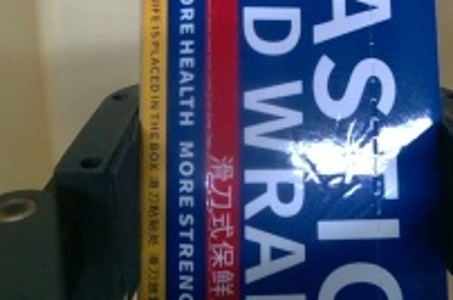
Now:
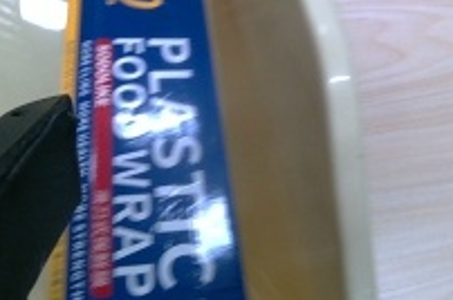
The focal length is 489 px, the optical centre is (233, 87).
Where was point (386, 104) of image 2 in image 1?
out of view
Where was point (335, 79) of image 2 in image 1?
out of view
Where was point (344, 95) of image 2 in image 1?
out of view
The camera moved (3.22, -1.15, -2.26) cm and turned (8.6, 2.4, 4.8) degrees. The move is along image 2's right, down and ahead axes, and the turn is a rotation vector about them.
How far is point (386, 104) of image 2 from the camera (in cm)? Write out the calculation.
Match in image 1: out of view, so can't triangulate
Depth ≈ 31.1 cm
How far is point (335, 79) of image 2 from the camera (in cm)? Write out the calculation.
Match in image 1: out of view, so can't triangulate
Depth ≈ 13.7 cm
